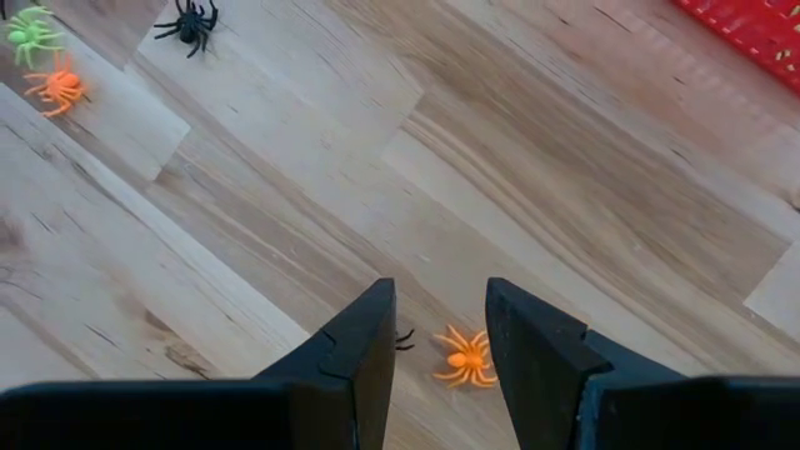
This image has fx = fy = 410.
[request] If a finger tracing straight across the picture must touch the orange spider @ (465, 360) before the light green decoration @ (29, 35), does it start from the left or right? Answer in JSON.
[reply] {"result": "right"}
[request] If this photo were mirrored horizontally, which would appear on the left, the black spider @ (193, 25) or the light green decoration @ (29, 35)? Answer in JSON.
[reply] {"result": "the black spider"}
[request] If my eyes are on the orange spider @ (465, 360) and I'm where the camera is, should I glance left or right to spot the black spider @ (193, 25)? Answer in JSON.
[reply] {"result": "left"}
